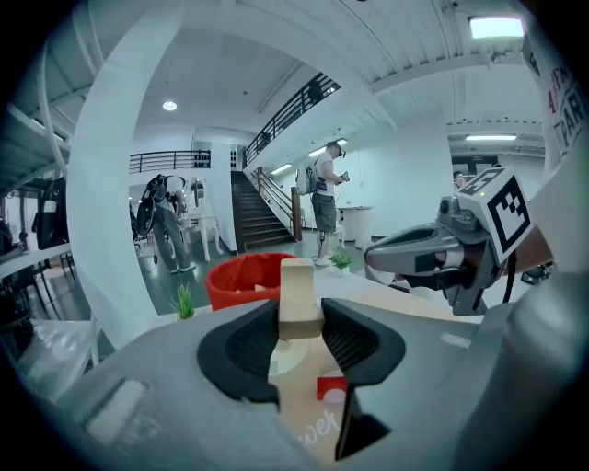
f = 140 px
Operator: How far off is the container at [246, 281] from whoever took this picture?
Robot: Looks like 0.30 m.
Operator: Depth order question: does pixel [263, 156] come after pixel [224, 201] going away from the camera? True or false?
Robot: true
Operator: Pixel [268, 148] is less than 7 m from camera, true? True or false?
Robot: true
